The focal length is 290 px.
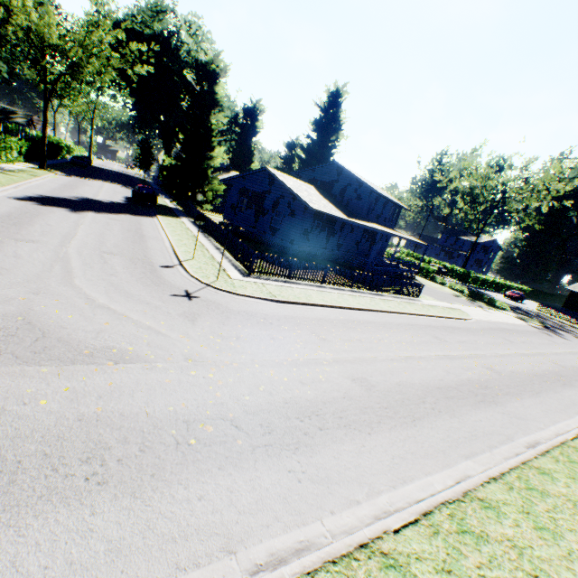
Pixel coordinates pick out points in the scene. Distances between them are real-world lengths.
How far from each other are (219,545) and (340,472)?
7.78 feet

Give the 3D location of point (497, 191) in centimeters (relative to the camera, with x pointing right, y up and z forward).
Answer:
(3298, 1552, 4578)

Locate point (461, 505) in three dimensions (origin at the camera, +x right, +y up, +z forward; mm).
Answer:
(3058, -3824, 5109)

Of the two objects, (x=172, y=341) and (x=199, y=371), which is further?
(x=172, y=341)

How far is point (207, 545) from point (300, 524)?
4.29 feet

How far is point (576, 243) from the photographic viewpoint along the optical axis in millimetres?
73500

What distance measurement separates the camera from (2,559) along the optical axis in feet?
9.60

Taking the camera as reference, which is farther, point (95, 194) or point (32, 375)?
point (95, 194)

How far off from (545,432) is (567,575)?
18.4ft

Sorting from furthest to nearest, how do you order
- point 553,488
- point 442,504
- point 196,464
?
point 553,488 > point 442,504 > point 196,464

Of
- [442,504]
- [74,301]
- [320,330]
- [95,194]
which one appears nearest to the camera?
[442,504]

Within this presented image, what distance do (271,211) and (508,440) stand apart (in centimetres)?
2293

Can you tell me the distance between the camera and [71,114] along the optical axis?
248 ft

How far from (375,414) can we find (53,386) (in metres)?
6.69

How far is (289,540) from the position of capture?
387cm

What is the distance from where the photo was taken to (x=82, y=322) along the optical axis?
7090 mm

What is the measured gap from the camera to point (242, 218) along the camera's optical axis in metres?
28.8

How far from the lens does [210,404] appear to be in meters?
5.79

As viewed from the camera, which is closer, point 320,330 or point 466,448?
point 466,448

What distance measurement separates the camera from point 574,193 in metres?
68.8

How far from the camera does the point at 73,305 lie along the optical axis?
7695 mm

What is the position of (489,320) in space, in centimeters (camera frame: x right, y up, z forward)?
(1679, -260, 2414)

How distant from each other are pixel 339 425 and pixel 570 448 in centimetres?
712
